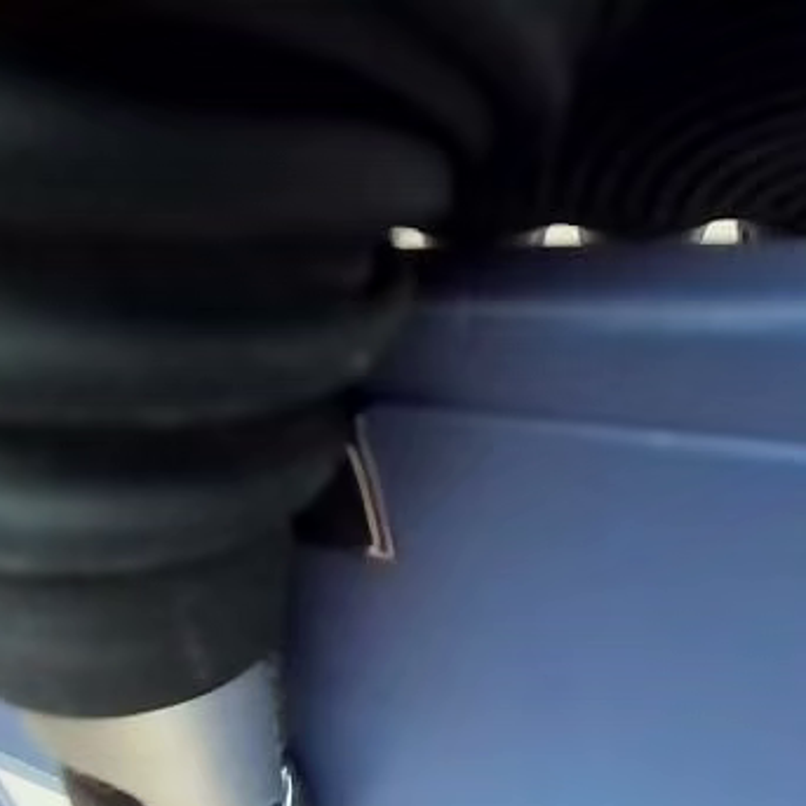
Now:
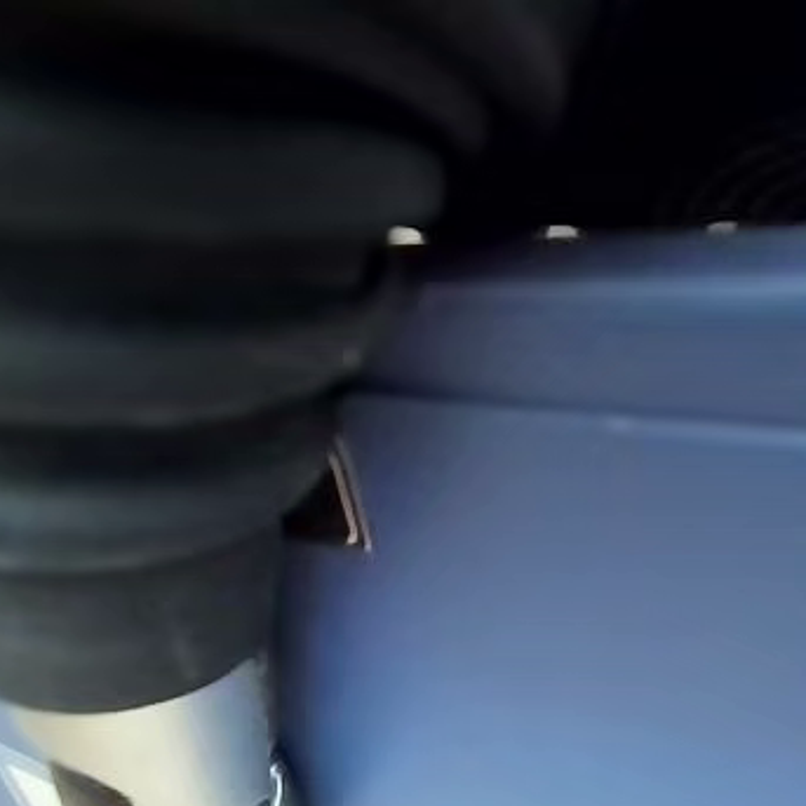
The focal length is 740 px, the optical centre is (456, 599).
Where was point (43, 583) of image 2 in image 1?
on the gripper
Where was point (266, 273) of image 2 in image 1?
on the gripper
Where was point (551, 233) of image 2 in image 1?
on the gripper
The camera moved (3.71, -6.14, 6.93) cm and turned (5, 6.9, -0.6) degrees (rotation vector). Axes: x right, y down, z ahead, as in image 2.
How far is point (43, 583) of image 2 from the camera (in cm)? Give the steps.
Same point in image 1: it moves with the camera, so can't triangulate
Estimated depth ≈ 6.7 cm
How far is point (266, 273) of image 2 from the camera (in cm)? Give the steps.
Same point in image 1: it moves with the camera, so can't triangulate
Estimated depth ≈ 5.2 cm
